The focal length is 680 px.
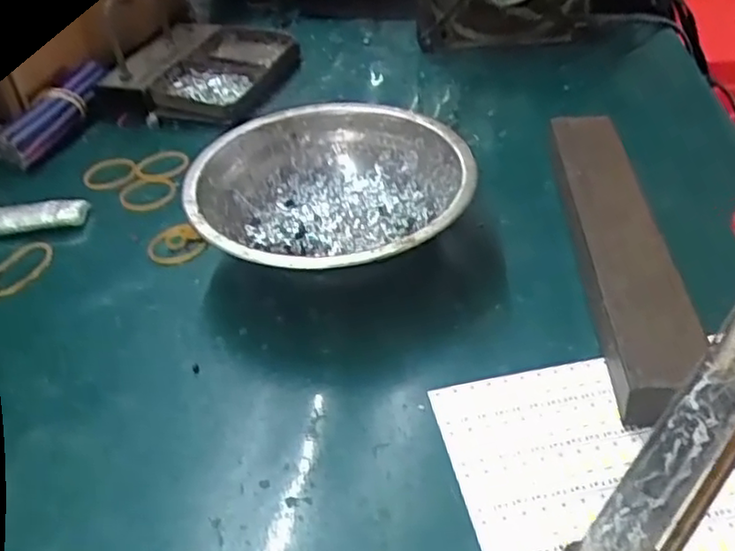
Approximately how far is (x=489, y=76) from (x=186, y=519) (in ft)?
1.169

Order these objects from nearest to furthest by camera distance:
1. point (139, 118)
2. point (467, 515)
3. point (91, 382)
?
point (467, 515) → point (91, 382) → point (139, 118)

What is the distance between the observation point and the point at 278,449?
0.791ft

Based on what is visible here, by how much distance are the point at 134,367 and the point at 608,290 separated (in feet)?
0.625

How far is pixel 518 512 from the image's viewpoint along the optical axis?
21.2 centimetres

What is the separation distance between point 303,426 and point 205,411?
0.040m

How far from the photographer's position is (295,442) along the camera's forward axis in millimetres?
242

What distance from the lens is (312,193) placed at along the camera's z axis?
0.351 metres

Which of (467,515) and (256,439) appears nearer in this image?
(467,515)

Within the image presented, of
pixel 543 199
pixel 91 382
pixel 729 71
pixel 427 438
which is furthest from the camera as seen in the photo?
pixel 729 71

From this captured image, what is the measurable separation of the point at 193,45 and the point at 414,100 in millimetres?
169

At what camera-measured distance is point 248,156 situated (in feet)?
1.109

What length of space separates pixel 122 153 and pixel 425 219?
219mm

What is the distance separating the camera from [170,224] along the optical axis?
0.346 m

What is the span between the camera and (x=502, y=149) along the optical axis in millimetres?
381

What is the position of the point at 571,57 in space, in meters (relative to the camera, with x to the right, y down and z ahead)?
(0.142, -0.152, 0.476)

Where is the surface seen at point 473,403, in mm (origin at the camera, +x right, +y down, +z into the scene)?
(39, 46, 246)

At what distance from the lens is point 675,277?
0.851 feet

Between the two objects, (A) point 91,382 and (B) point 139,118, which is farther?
(B) point 139,118

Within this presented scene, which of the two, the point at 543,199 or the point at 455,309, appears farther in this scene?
the point at 543,199

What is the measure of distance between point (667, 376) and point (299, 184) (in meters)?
0.202

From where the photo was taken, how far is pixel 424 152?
1.092ft

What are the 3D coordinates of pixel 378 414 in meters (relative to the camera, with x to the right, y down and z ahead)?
(0.004, 0.051, 0.248)
